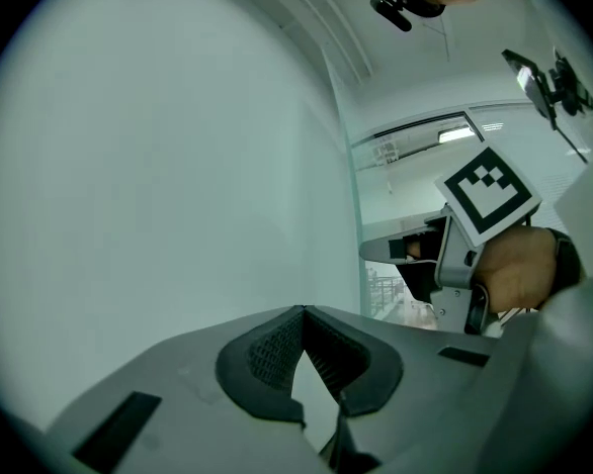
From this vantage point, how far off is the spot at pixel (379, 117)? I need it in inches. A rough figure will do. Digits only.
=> 45
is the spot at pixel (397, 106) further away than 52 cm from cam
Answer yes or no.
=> Yes
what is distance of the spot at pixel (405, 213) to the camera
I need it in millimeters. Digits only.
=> 2446
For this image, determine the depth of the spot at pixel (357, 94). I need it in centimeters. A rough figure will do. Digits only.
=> 135
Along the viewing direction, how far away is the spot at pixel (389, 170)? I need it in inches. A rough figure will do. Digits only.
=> 108
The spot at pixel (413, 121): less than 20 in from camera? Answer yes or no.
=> No
